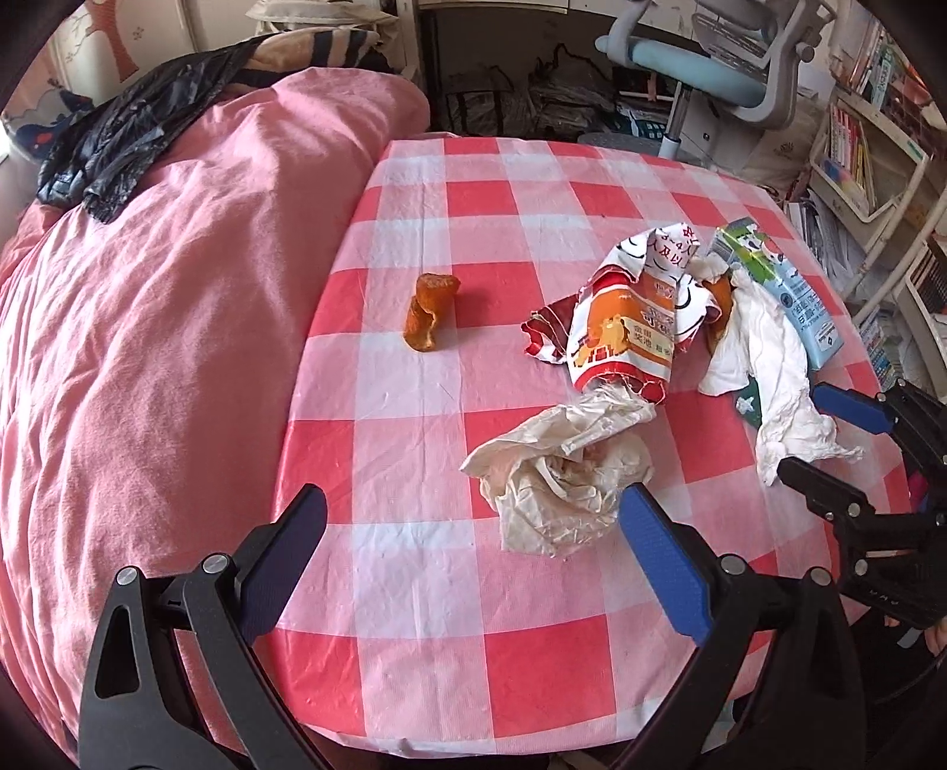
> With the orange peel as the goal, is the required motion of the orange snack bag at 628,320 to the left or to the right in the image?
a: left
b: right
a
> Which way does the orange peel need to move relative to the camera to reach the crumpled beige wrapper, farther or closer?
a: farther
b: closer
b
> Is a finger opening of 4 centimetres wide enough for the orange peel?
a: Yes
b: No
a
